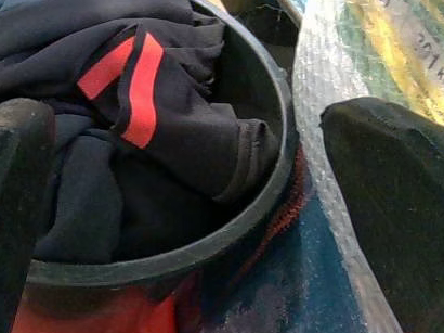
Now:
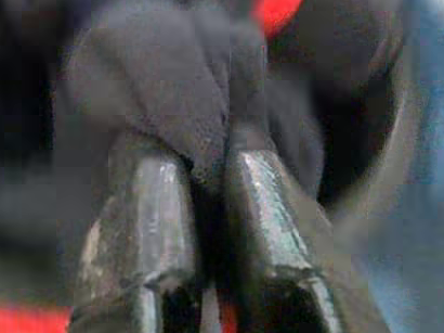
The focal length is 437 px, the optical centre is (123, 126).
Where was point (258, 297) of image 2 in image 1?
on the gripper
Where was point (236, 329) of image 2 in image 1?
on the gripper
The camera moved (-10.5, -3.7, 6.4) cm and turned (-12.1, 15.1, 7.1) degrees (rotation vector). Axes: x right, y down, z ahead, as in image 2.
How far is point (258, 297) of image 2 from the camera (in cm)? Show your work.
In image 1: it moves with the camera, so can't triangulate
Estimated depth: about 5.8 cm
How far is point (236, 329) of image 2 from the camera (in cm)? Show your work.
In image 1: it moves with the camera, so can't triangulate
Estimated depth: about 6.5 cm
